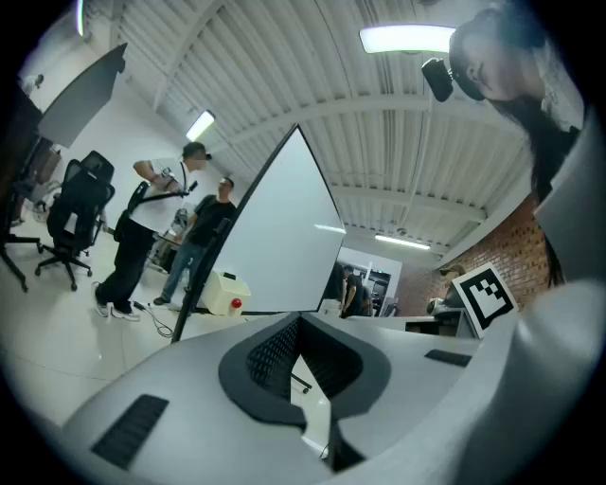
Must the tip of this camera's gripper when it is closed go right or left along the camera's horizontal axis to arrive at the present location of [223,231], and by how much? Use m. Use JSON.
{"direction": "left", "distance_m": 0.268}

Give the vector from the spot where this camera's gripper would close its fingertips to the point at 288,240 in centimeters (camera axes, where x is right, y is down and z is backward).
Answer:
(-8.1, -5.8, -63.9)

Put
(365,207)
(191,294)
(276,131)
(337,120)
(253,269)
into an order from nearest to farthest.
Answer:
1. (191,294)
2. (253,269)
3. (337,120)
4. (276,131)
5. (365,207)

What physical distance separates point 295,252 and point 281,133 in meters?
2.333

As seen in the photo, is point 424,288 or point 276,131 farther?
point 424,288

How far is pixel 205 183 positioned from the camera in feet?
11.388

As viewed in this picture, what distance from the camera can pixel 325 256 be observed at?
1.233m

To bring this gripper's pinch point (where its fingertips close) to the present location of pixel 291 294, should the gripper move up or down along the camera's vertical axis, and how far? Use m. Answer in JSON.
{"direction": "down", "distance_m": 0.289}

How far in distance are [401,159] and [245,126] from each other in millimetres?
2734

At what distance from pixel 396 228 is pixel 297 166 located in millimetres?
3614

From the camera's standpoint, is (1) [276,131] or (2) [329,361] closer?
(2) [329,361]

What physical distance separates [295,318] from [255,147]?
11.234ft

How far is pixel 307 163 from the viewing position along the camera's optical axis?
741 mm

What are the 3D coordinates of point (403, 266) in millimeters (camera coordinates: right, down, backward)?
(2989, 756, -3655)

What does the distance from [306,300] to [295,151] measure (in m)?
1.044

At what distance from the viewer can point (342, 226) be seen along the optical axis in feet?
4.813

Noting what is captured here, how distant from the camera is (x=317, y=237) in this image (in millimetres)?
1028

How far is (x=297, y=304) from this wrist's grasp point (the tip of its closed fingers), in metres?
0.975

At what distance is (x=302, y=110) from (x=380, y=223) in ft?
10.211

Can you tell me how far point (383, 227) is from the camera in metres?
3.619

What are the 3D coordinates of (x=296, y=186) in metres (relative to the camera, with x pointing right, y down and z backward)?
(-0.027, -0.283, -0.708)

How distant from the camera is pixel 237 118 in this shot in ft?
6.595

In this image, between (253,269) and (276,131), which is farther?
(276,131)

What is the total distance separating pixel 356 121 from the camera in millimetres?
1485

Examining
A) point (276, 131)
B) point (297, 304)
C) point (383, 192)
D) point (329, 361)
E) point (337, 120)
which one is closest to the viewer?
point (329, 361)

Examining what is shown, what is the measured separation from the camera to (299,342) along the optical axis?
0.311 feet

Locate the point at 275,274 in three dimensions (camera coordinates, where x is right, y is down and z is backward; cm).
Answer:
(-13.9, 17.0, -71.3)
